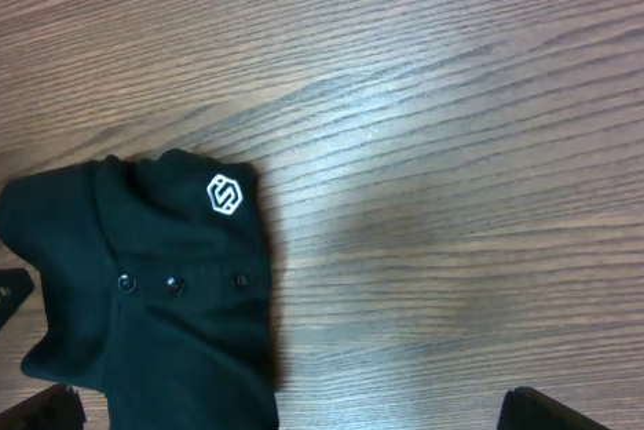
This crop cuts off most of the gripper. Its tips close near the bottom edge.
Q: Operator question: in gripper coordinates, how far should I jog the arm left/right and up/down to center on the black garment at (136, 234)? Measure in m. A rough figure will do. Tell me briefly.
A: Move 0.10 m left and 0.05 m down.
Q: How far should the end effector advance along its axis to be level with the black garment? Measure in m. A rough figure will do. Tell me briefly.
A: It's 0.20 m.
